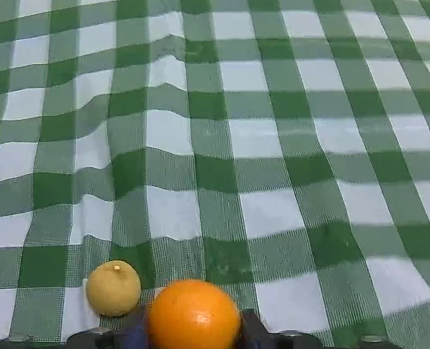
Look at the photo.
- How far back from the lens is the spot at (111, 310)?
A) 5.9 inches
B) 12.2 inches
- A
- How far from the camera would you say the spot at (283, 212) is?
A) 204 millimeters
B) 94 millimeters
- A
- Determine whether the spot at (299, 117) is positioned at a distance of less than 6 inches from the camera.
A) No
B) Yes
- A
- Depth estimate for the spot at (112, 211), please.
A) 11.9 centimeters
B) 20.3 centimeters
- B
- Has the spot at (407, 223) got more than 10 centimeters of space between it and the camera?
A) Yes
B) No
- A
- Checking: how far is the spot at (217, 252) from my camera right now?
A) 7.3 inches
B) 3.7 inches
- A
